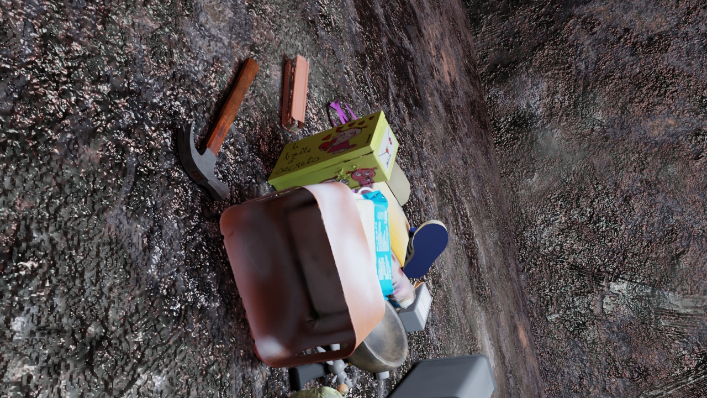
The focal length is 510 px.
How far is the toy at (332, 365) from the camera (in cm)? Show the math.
Opposite edges: (318, 346), (343, 394)
Physical size ≈ 9.7 cm
Size in the image = √((343 − 318)² + (394 − 346)²) = 54 px
Depth = focal length × physical size / size in the image = 510 × 9.7 / 54 = 91.6 cm
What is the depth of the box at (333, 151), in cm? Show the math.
Opposite edges: (269, 184), (397, 140)
Physical size ≈ 24.8 cm
Size in the image = √((397 − 269)² + (184 − 140)²) = 135 px
Depth = focal length × physical size / size in the image = 510 × 24.8 / 135 = 93.7 cm
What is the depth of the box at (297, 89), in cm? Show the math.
Opposite edges: (298, 55), (293, 133)
Physical size ≈ 16.2 cm
Size in the image = √((298 − 293)² + (133 − 55)²) = 78 px
Depth = focal length × physical size / size in the image = 510 × 16.2 / 78 = 105.9 cm
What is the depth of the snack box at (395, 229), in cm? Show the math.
Opposite edges: (364, 187), (404, 265)
Physical size ≈ 21.3 cm
Size in the image = √((404 − 364)² + (265 − 187)²) = 88 px
Depth = focal length × physical size / size in the image = 510 × 21.3 / 88 = 123.4 cm
